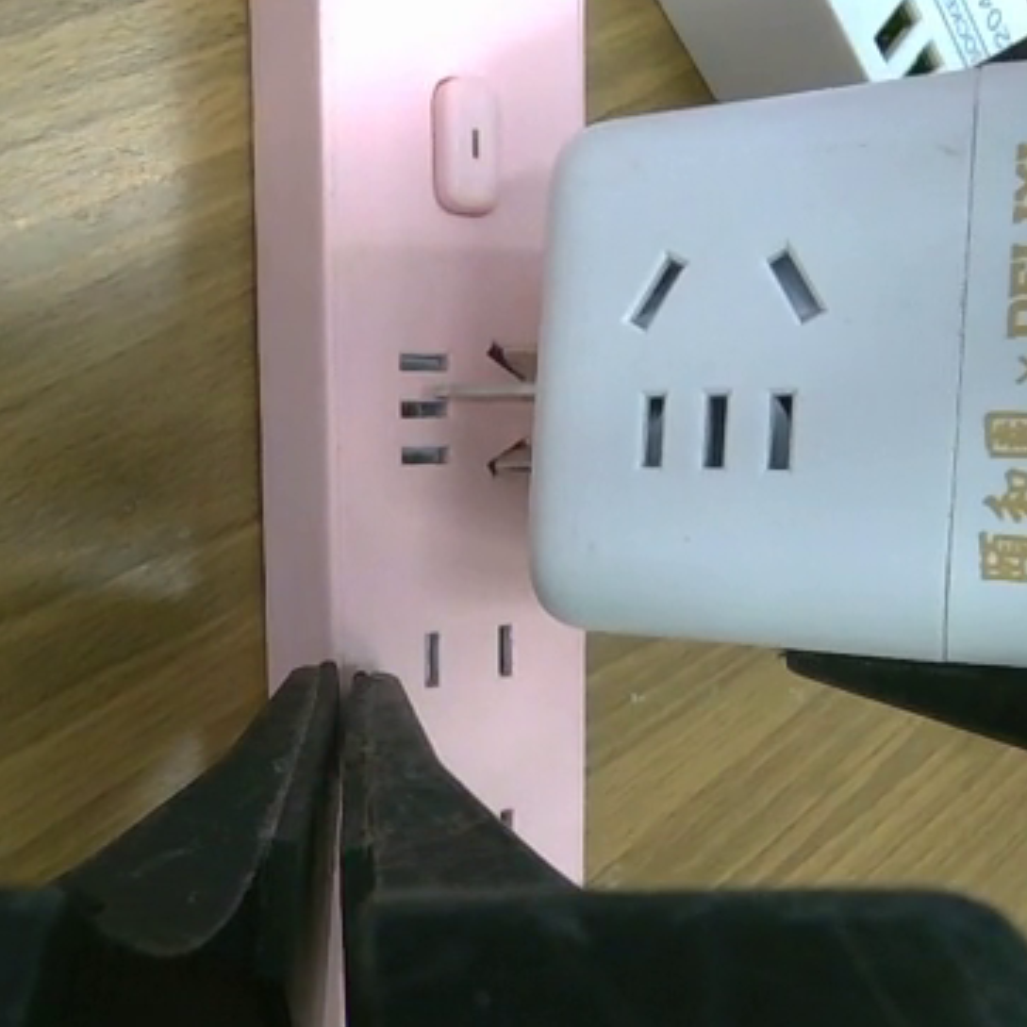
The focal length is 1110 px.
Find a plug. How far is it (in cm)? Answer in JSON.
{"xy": [861, 355], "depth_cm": 10.3}
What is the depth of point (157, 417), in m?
0.16
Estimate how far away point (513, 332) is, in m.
0.16
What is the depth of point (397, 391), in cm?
14.9
